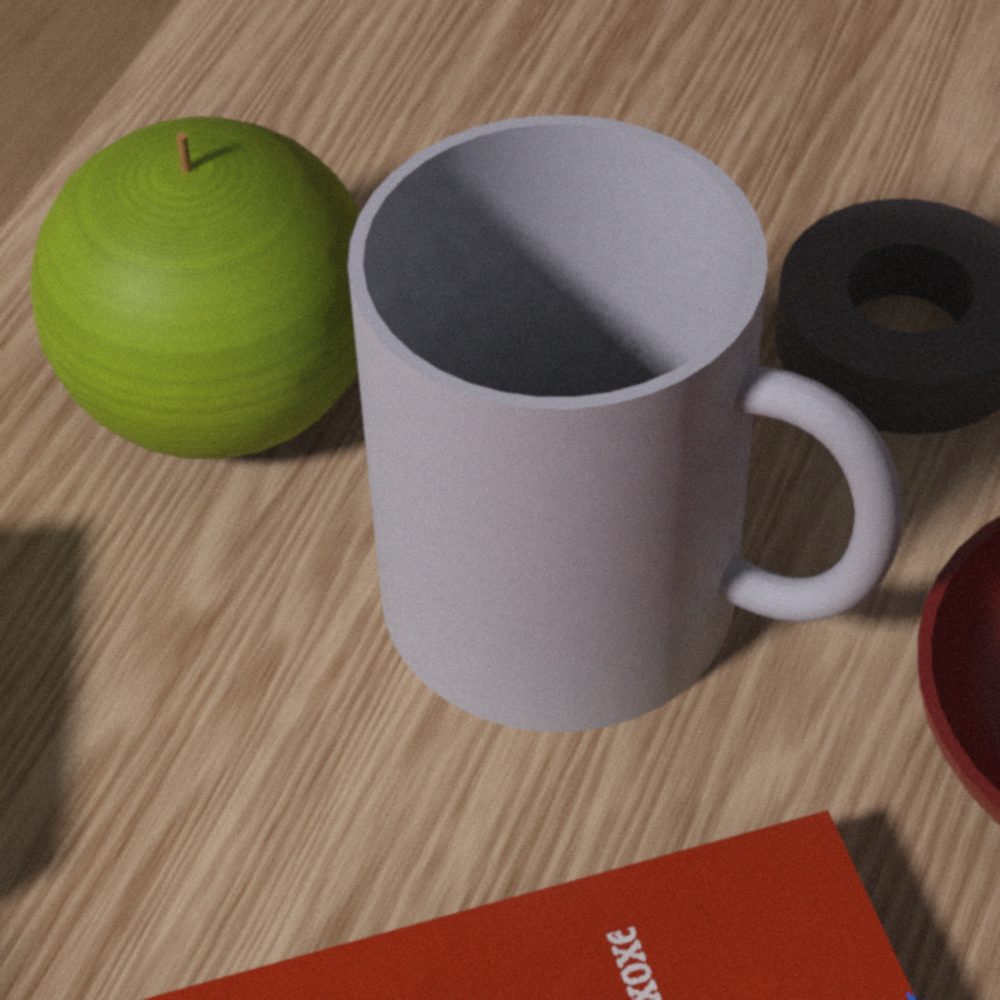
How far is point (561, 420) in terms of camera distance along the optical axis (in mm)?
442

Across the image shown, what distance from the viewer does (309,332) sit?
1.752ft

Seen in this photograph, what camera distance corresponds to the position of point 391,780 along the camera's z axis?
1.695ft

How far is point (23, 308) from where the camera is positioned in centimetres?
61.4

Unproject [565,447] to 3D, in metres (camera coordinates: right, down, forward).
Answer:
(0.013, -0.010, 0.448)

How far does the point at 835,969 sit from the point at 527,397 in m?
0.133

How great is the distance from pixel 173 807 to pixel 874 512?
0.168 m

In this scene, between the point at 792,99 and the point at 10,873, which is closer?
the point at 10,873

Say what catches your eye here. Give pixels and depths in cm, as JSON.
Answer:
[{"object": "mug", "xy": [588, 496], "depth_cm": 46.0}]

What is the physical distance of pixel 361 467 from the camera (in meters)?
0.576

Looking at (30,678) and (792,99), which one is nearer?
(30,678)

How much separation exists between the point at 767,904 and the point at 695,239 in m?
0.142

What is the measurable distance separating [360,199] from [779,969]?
10.44 inches

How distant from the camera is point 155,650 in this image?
0.541 metres

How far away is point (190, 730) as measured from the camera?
0.526 m

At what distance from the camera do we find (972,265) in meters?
0.590

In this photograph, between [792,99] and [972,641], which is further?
[792,99]

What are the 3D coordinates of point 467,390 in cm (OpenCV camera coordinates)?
(-0.6, -2.1, 44.3)
